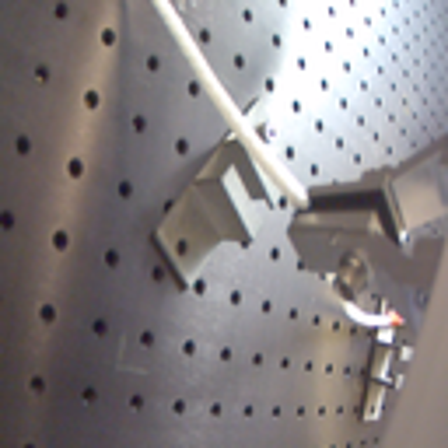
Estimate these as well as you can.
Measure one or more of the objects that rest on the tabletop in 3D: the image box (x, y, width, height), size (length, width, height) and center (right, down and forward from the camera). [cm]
metal bracket: [154, 140, 122, 147]; [6.0, 3.5, 2.9]; [-0.1, -0.4, 18.1] cm

